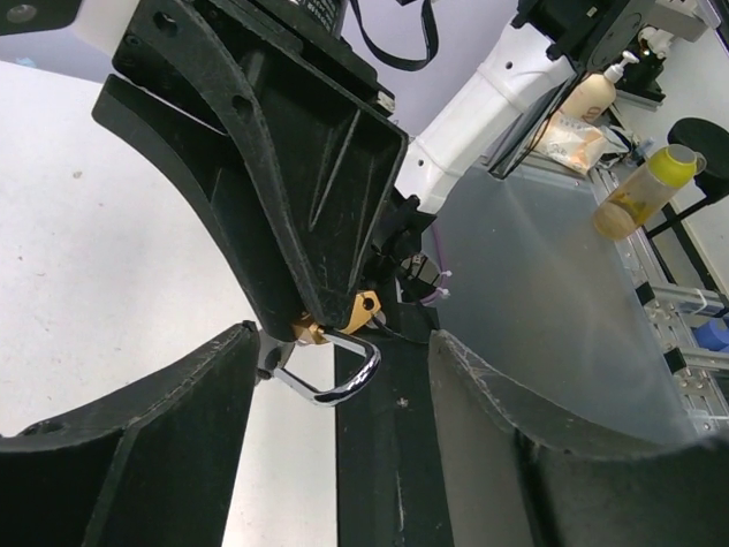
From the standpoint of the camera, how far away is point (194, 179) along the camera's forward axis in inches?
7.34

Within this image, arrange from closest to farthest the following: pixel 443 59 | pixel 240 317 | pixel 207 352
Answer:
pixel 207 352, pixel 240 317, pixel 443 59

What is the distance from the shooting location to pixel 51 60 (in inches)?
27.29

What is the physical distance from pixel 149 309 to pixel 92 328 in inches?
2.23

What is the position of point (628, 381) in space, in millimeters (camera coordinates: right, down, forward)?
(364, 150, 688)

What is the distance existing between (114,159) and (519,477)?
673mm

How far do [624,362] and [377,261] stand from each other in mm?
401

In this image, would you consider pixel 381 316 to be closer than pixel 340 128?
No

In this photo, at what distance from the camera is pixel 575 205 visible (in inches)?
35.34

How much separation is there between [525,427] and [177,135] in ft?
0.537

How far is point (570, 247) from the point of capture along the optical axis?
821 millimetres

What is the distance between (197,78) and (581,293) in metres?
0.722

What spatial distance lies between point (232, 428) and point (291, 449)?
1.278 ft

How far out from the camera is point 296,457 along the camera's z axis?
482 mm

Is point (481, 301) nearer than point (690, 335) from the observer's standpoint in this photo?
Yes

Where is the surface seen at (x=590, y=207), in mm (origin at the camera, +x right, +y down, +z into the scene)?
(409, -119, 909)

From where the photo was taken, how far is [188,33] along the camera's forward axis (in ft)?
0.501

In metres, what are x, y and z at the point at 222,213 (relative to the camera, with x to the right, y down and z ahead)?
(-0.053, -0.022, 0.187)

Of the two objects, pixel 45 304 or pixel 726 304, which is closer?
pixel 45 304

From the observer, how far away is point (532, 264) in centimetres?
76.6

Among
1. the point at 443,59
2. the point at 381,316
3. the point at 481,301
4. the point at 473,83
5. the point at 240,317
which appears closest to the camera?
the point at 473,83

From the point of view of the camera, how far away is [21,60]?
687 millimetres

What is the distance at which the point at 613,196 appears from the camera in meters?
0.871
